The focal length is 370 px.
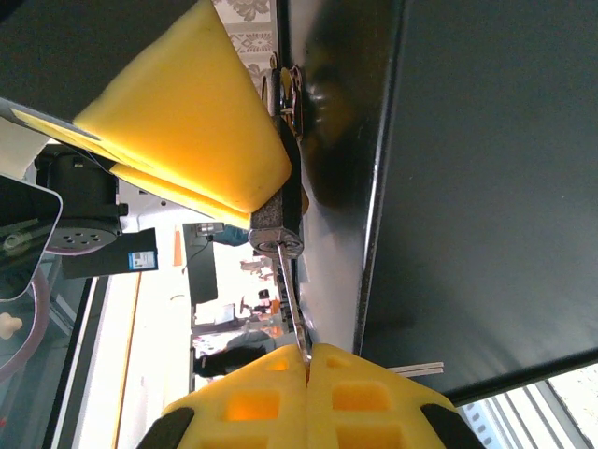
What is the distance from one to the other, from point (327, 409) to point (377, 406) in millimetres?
15

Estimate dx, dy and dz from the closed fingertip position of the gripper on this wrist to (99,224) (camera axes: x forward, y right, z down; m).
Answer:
(0.263, -0.200, -0.036)

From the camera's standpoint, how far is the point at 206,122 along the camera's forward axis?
7.1 cm

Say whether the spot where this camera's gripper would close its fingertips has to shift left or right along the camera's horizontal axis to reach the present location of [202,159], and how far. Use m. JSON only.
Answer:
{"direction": "left", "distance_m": 0.021}

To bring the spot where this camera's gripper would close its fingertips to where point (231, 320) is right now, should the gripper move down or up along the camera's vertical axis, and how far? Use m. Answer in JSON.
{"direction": "down", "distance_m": 0.918}

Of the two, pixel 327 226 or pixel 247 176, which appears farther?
pixel 327 226

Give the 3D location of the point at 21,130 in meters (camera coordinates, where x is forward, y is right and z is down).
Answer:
(0.121, -0.094, -0.031)

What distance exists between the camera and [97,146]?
0.279ft

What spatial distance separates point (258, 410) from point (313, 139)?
70mm

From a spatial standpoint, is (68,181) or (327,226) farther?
(68,181)

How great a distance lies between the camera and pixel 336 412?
0.201 feet

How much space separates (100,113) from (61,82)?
0.44 inches

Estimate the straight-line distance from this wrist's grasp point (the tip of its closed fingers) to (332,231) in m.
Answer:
0.04

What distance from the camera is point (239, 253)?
11.872 ft

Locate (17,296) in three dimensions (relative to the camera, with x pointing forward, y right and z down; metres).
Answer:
(0.126, -0.099, 0.025)

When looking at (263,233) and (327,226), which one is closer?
(263,233)

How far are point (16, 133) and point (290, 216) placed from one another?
10.3 cm

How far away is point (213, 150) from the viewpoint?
7.2 cm

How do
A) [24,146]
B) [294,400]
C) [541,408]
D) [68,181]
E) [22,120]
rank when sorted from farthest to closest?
[68,181] > [541,408] > [24,146] > [22,120] > [294,400]

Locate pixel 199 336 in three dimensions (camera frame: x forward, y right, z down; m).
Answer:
(3.605, -1.014, 1.109)

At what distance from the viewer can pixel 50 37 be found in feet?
0.23

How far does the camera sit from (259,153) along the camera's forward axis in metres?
0.07

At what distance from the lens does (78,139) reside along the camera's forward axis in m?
0.08

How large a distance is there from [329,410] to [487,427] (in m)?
0.37

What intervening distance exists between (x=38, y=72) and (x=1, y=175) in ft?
0.21

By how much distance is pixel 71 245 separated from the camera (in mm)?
385

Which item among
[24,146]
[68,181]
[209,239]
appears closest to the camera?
[24,146]
